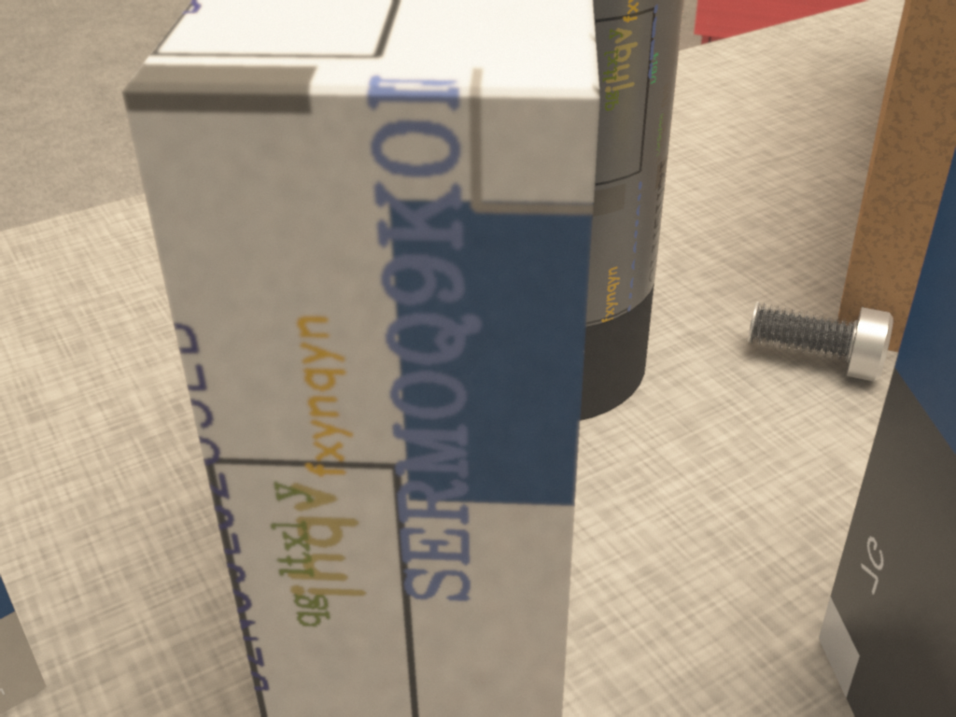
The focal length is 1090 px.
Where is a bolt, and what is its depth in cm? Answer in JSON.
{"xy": [828, 336], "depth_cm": 38.6}
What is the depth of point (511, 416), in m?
0.150
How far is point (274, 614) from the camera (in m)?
0.178
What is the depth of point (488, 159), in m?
0.126
